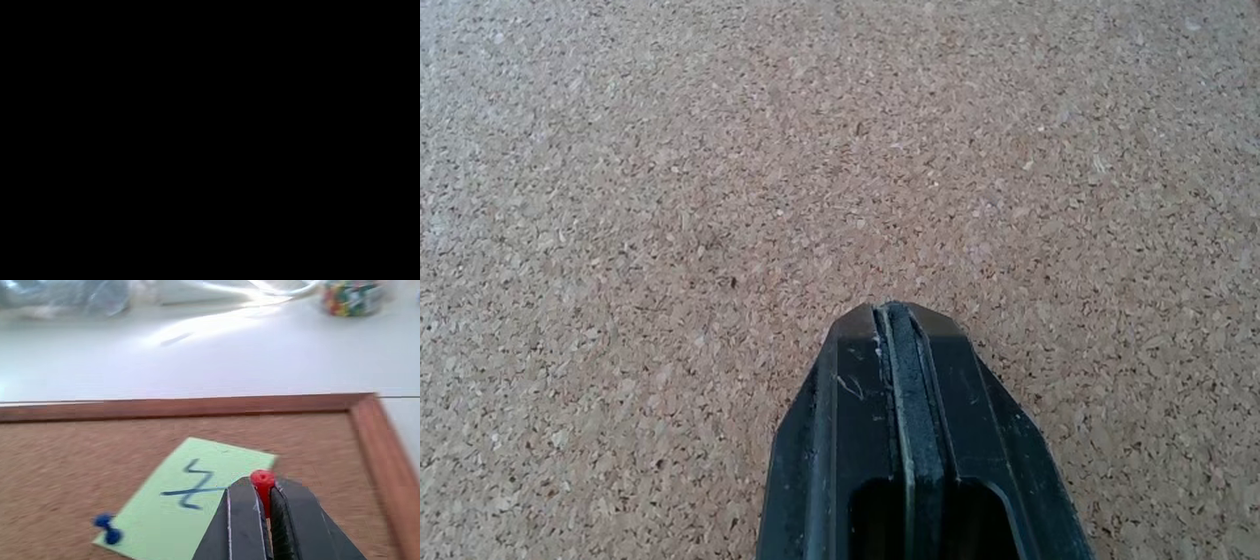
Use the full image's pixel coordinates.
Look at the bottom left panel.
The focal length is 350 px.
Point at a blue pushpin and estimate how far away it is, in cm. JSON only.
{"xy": [107, 528], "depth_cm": 13.8}
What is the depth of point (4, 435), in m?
0.212
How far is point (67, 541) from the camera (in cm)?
14.3
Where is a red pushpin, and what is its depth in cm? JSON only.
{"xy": [262, 479], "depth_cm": 9.4}
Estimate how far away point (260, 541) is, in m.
0.068
